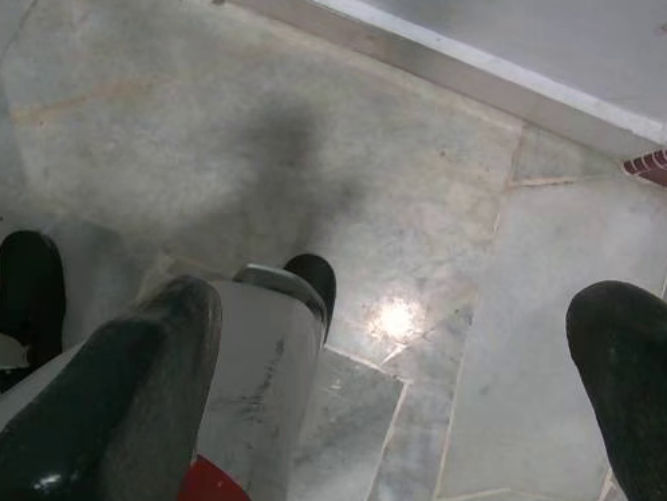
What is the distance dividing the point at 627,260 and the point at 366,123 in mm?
346

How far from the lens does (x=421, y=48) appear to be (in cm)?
53.1

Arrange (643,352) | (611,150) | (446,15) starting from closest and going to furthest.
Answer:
(643,352), (446,15), (611,150)

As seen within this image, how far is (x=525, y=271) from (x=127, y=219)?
1.519ft

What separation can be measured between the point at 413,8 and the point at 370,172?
193 millimetres

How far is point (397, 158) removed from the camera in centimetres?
63.4

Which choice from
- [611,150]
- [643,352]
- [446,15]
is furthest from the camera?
[611,150]

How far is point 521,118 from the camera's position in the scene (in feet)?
2.02

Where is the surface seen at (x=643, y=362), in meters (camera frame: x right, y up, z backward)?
(0.043, -0.016, -0.074)

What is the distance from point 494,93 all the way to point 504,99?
0.049ft

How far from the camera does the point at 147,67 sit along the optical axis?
0.63 m

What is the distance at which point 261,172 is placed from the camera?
2.093ft

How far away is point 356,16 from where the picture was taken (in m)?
0.52

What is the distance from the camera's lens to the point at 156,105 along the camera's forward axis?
0.63 metres

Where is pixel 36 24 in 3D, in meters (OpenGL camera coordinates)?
(-0.331, 0.252, -0.631)

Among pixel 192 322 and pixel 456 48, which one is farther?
pixel 456 48

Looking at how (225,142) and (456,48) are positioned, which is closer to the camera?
(456,48)

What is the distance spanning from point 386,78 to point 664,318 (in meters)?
0.58

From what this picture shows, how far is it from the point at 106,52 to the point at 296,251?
1.016ft

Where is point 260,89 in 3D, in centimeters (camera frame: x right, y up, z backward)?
(-8.3, 18.3, -63.3)

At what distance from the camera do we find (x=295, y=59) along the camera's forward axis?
2.069 feet

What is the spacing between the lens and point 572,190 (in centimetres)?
63.0

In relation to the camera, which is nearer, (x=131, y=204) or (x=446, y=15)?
(x=446, y=15)
